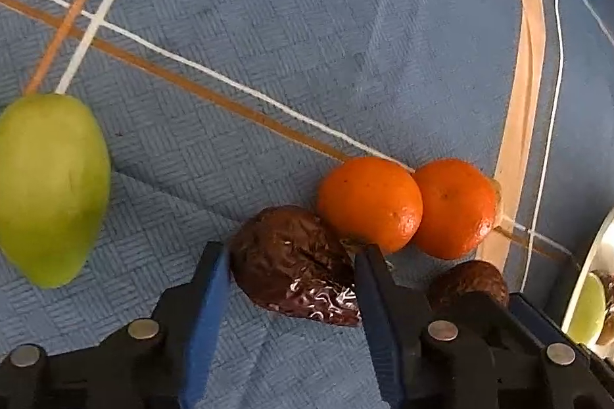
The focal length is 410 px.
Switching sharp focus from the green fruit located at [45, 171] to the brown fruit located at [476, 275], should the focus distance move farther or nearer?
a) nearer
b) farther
b

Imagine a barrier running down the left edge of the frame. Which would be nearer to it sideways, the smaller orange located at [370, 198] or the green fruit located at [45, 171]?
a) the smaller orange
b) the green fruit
b

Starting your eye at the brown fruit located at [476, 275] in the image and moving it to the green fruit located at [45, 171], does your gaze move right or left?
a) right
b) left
b

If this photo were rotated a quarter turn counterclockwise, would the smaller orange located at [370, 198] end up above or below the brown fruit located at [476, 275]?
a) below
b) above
a

